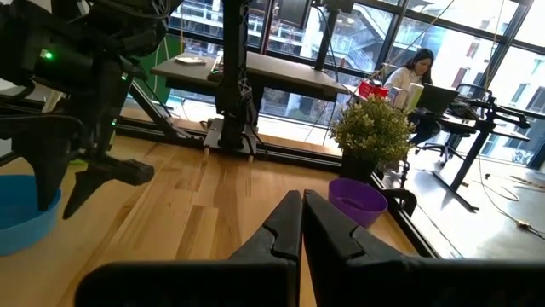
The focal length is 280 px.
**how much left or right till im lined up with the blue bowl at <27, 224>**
29.3 centimeters to the left

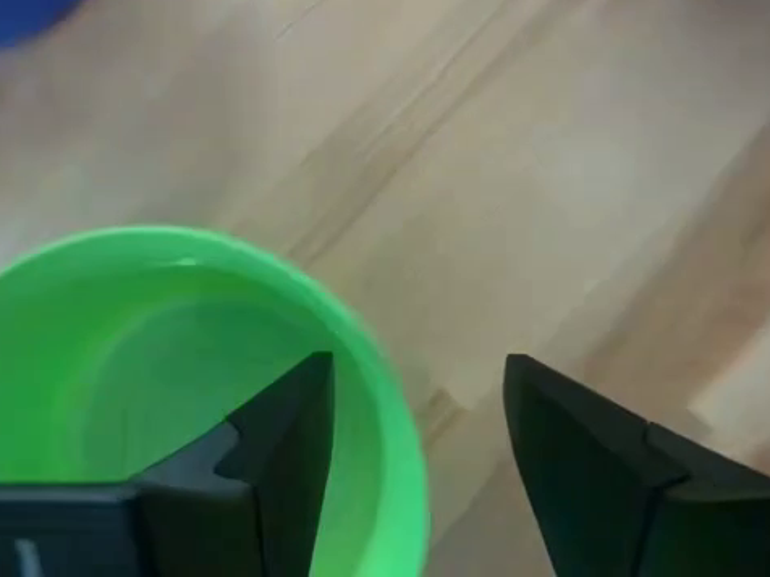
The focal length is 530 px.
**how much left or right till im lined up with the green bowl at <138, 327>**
7.9 centimeters to the left

